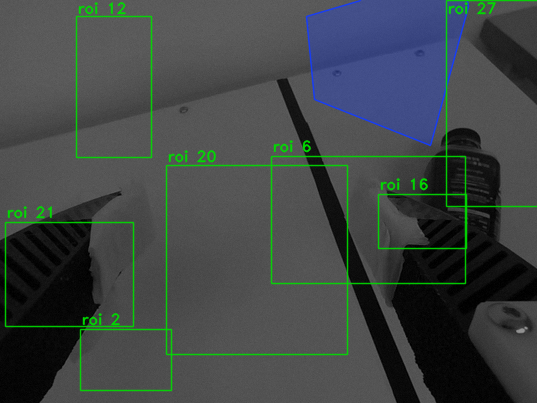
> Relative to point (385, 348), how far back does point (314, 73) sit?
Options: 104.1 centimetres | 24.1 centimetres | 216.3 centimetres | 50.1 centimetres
24.1 centimetres
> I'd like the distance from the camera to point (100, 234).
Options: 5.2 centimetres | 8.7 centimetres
8.7 centimetres
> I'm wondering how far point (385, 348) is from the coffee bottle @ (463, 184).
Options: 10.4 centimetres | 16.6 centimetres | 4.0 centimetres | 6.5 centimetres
16.6 centimetres
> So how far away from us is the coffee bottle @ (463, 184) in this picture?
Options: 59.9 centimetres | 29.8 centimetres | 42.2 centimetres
29.8 centimetres
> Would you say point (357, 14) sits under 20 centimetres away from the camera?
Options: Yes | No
No
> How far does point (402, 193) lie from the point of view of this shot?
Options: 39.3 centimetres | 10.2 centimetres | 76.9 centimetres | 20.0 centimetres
39.3 centimetres
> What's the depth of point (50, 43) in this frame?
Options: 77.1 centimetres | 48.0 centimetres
48.0 centimetres
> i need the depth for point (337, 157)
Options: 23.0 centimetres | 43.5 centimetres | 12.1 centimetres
43.5 centimetres
